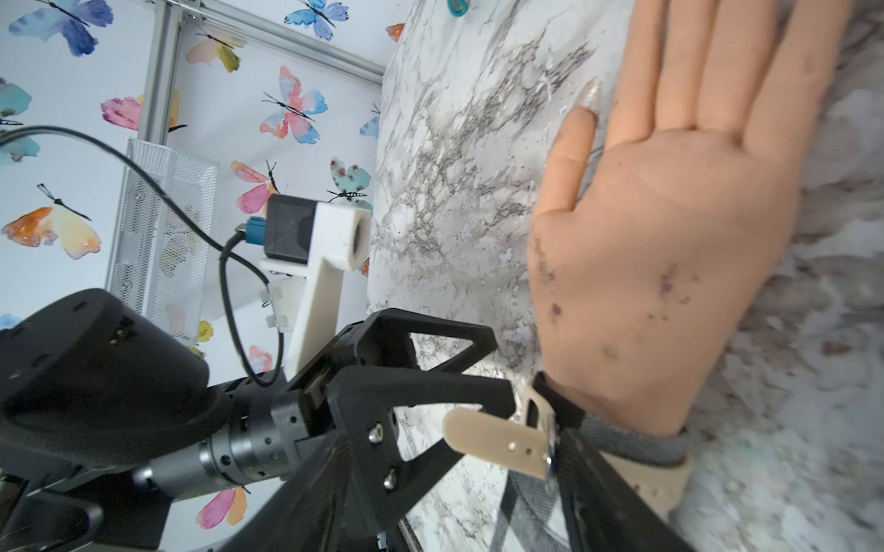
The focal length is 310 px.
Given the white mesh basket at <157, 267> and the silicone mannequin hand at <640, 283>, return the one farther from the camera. The white mesh basket.
